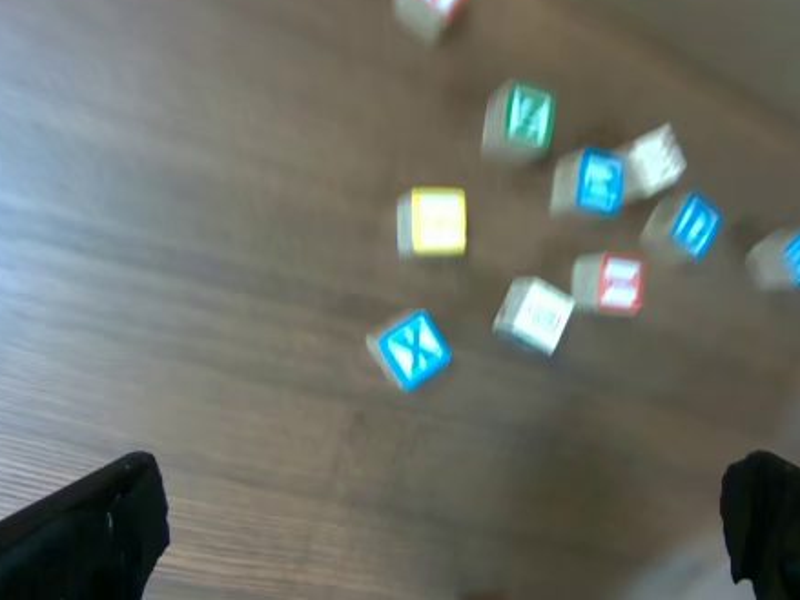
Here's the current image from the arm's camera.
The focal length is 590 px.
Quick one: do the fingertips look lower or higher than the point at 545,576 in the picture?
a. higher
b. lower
a
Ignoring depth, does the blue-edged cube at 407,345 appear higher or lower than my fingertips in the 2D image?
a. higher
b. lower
a
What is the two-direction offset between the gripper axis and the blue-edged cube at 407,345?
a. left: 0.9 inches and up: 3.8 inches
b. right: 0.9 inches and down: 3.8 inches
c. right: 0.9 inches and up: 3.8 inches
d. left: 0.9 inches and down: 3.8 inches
d
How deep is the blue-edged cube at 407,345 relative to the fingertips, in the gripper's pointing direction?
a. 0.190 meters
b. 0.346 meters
a
